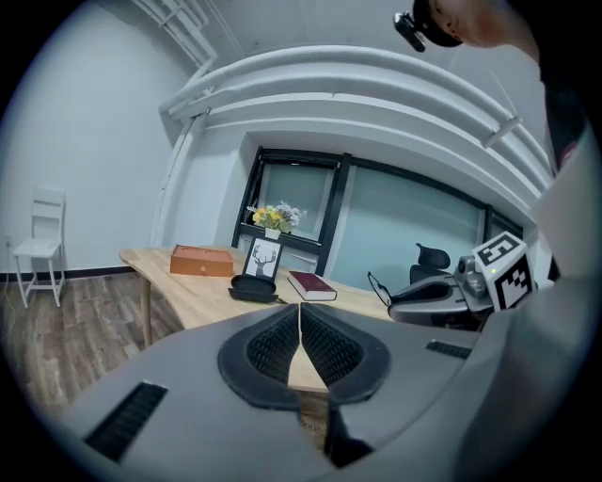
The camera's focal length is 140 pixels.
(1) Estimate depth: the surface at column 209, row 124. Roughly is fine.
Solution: 126 cm or so.
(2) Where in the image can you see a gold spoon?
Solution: I can't spot any gold spoon.
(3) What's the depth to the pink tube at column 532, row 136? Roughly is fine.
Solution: I don't see the pink tube anywhere in the frame.
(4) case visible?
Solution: Yes.
